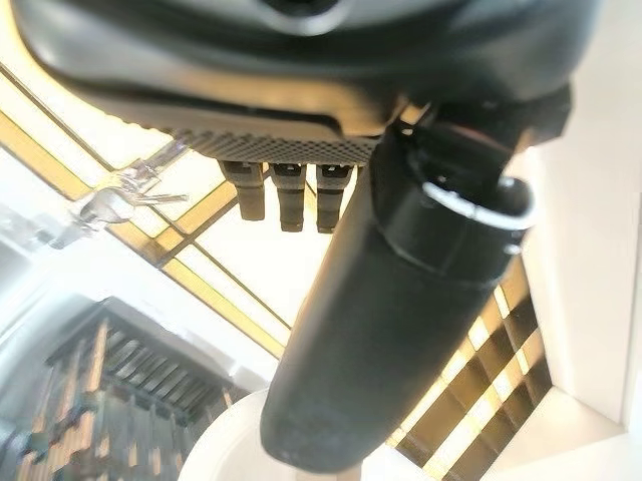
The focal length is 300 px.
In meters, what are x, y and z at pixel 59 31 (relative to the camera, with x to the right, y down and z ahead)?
(-0.038, -0.031, 0.042)

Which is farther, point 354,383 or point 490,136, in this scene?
point 354,383

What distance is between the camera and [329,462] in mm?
90

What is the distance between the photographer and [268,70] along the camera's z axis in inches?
1.91

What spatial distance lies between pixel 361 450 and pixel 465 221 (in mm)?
70

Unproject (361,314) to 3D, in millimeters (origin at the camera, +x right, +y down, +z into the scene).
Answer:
(6, 13, 64)

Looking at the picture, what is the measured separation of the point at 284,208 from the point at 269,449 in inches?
3.91

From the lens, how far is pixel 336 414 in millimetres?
80

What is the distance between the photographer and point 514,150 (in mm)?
53

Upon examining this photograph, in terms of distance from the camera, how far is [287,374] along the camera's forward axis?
0.084 metres

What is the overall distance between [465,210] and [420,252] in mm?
10

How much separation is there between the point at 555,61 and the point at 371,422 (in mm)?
82

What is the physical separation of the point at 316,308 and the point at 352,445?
4.2cm

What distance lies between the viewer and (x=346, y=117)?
0.061 m

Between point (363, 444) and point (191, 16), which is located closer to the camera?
point (191, 16)

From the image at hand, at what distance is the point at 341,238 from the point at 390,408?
1.72 inches

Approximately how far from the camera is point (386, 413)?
0.076m

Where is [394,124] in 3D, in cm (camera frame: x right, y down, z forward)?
(1.2, -2.6, 6.1)

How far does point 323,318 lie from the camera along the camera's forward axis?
69mm

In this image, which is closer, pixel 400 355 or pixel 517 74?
pixel 517 74

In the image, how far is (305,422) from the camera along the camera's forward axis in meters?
0.086
